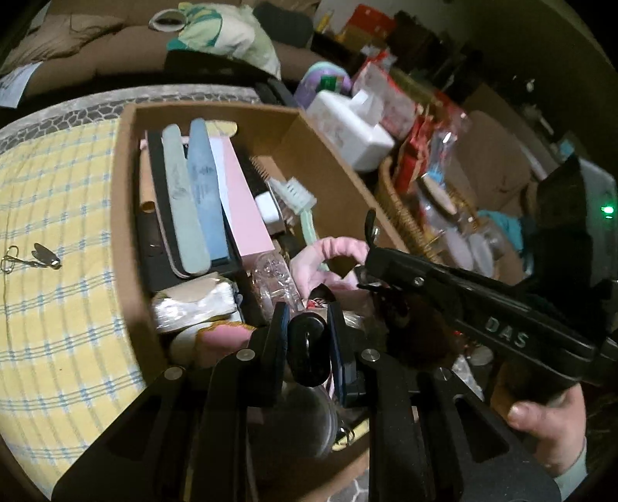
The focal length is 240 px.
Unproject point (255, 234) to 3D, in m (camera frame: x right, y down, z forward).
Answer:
(-0.046, -0.013, 0.207)

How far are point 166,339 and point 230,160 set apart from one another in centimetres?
19.7

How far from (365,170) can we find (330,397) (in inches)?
15.33

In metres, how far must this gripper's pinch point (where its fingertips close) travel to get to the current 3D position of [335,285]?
0.086

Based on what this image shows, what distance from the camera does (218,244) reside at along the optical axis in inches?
6.45

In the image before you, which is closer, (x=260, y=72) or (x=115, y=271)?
(x=115, y=271)

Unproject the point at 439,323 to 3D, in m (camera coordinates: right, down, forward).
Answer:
(0.125, 0.070, 0.193)

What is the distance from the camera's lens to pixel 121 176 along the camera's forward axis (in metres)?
0.124

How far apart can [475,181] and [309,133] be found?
4.631 ft

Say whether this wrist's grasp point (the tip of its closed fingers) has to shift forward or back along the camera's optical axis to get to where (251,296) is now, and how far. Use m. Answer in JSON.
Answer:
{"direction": "forward", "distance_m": 0.037}

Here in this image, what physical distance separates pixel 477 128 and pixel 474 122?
39mm

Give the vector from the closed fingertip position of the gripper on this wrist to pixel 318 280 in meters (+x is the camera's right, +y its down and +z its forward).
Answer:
(0.011, -0.005, 0.088)

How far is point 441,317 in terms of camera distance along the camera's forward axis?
0.628 feet

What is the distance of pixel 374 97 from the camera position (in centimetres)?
35.5

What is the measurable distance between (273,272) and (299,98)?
0.496 meters

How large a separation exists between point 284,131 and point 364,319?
0.872 ft

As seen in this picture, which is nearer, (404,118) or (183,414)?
(183,414)

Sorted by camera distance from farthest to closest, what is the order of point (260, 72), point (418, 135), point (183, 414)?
point (260, 72)
point (418, 135)
point (183, 414)

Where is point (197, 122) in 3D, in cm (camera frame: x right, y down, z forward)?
(-12.0, -13.8, 21.4)

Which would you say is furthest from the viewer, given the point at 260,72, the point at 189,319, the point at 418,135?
the point at 260,72

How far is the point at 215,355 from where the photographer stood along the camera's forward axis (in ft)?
0.379

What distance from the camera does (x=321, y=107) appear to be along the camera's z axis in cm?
39.1

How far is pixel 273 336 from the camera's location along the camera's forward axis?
8.7 centimetres

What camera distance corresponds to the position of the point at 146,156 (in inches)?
6.86

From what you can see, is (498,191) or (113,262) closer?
(113,262)

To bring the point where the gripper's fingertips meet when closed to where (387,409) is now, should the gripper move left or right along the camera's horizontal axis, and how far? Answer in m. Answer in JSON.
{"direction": "right", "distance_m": 0.022}

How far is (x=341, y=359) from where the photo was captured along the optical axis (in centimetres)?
7.5
